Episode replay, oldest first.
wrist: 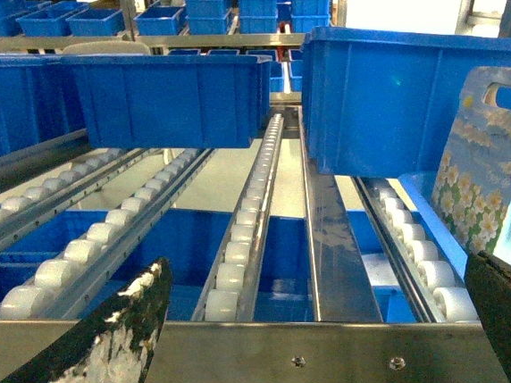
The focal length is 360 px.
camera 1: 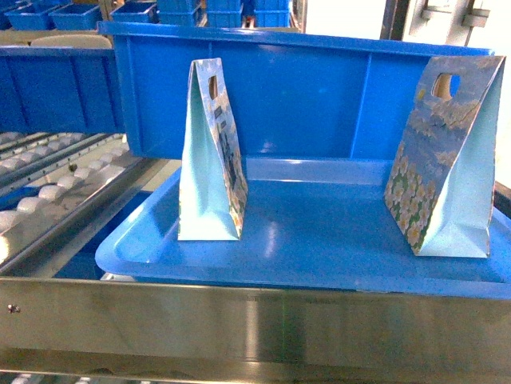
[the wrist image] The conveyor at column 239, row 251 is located 0.246 meters from the end effector's fingertips.
